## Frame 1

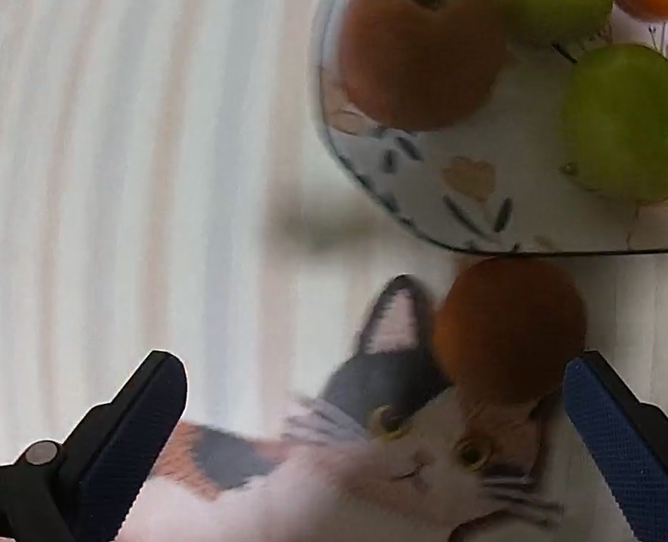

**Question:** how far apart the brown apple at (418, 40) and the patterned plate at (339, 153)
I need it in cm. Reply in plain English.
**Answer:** About 5 centimetres.

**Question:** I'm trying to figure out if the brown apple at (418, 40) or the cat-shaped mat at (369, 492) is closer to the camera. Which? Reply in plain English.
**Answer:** It looks like the brown apple is nearer.

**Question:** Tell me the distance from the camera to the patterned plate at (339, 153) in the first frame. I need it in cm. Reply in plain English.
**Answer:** Somewhere near 17 centimetres.

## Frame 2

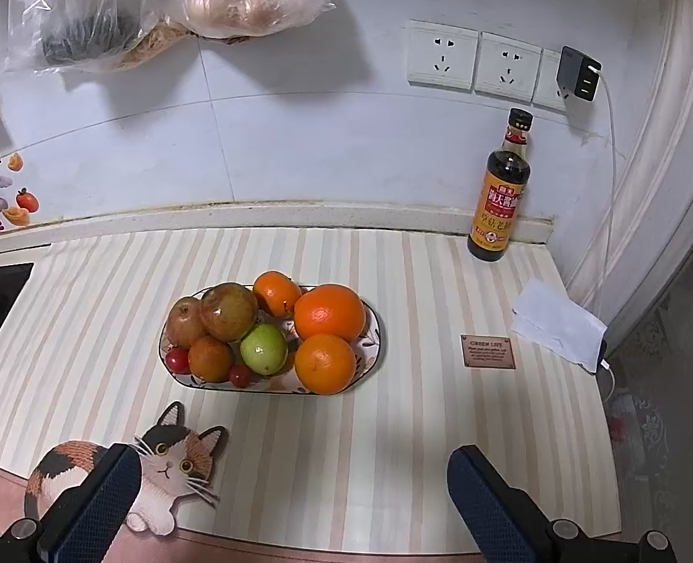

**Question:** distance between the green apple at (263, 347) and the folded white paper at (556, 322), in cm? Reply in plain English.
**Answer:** Estimated: 40 centimetres.

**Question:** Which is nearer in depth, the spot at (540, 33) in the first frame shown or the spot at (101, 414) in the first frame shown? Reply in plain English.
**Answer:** The spot at (101, 414) in the first frame shown sits closer.

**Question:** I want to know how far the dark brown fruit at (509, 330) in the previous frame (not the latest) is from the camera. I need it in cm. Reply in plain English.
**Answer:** 14 centimetres, roughly.

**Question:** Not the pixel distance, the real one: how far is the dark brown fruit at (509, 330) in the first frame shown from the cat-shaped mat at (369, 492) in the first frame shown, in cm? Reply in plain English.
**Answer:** They're about 10 centimetres apart.

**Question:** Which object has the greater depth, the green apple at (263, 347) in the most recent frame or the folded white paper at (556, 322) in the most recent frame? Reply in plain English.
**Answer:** The folded white paper sits farther back.

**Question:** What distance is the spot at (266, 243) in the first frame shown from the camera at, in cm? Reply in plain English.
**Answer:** Somewhere near 20 centimetres.

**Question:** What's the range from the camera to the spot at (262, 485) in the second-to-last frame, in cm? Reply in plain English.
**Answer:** Around 20 centimetres.

